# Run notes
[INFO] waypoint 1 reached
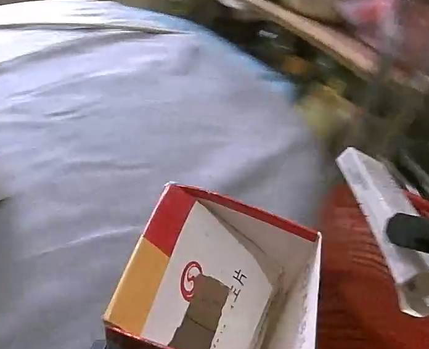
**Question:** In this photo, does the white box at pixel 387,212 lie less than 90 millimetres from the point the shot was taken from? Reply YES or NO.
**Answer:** NO

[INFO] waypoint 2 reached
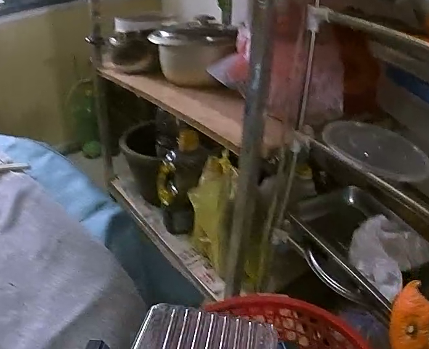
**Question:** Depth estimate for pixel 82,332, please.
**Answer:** 270 millimetres

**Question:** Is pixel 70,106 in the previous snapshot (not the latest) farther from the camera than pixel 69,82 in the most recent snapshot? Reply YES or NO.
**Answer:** NO

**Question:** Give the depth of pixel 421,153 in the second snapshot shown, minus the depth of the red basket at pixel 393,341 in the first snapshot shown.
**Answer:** 276 millimetres

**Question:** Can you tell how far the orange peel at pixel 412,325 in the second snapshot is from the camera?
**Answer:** 170 millimetres

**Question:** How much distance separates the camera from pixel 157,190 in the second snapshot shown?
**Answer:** 1020 millimetres

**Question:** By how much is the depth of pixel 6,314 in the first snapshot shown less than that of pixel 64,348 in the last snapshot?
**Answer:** 71 millimetres

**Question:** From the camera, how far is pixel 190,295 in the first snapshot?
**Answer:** 88 millimetres

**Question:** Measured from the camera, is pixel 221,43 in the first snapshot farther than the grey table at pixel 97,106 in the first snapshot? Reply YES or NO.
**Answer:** YES

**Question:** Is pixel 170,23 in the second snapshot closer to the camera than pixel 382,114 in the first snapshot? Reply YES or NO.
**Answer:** NO

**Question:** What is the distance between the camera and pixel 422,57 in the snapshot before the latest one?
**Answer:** 546 millimetres

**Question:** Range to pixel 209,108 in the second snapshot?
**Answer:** 732 millimetres

